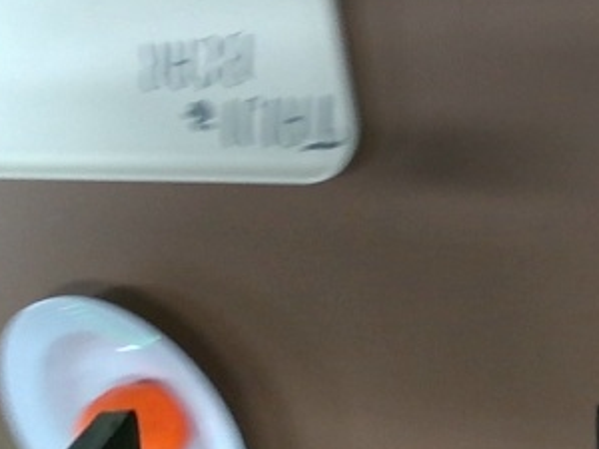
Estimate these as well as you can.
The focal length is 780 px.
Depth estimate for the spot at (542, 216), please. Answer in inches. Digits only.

15.0

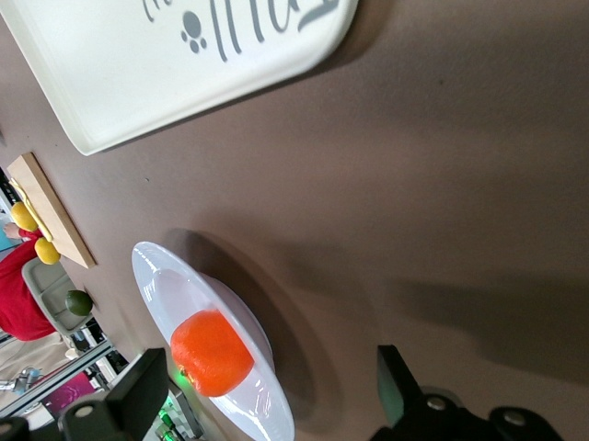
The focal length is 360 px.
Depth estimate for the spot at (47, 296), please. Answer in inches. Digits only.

69.7

